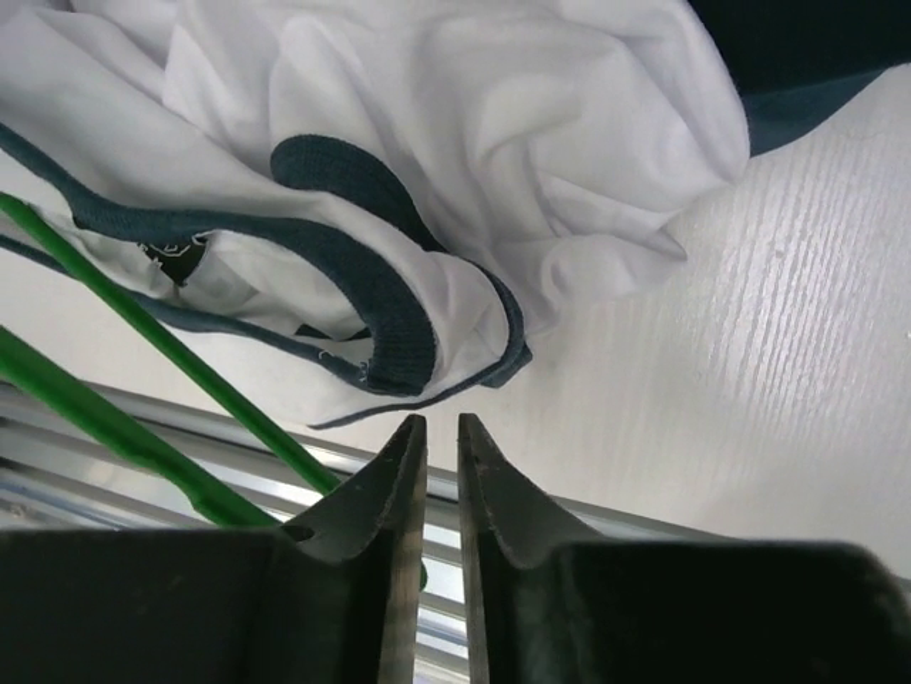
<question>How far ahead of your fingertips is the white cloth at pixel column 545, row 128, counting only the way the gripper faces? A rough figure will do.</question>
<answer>Roughly 7 centimeters.</answer>
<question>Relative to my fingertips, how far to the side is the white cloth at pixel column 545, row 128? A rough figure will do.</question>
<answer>My estimate is 3 centimeters to the right.</answer>
